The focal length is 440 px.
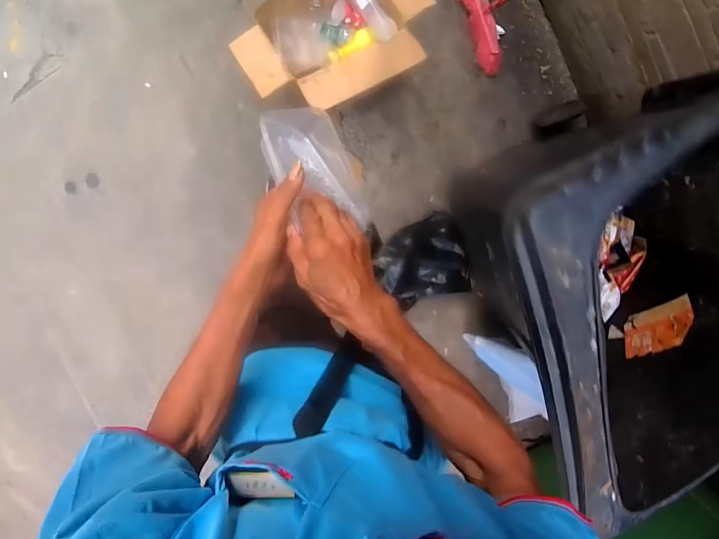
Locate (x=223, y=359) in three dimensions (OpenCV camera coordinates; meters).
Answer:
(-0.141, 0.098, 0.448)

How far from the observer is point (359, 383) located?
0.592 m

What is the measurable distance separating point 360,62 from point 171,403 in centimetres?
90.6

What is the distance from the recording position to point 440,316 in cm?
138.0

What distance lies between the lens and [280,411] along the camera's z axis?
50.6 centimetres

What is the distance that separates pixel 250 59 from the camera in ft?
3.184

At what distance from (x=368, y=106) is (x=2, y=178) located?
51.29 inches

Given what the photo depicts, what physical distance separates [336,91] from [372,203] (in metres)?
0.373

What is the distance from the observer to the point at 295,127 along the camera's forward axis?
21.72 inches

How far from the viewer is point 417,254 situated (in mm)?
1249

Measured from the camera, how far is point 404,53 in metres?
1.008

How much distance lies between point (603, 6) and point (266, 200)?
1102 millimetres

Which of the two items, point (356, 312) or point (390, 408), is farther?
point (390, 408)

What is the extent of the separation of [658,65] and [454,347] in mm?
1050

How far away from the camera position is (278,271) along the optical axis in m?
0.477

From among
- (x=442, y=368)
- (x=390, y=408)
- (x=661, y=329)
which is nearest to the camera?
(x=442, y=368)

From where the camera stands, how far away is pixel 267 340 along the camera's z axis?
2.044ft

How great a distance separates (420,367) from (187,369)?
0.237 m

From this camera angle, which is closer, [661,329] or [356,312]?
[356,312]

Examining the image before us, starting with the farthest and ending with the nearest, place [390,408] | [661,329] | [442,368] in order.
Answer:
[661,329] > [390,408] > [442,368]

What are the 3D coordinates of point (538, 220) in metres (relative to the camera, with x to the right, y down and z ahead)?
(0.170, -0.041, 0.393)

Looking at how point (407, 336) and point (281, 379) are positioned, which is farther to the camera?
point (281, 379)

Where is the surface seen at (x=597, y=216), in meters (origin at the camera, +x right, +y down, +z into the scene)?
(0.233, -0.043, 0.383)
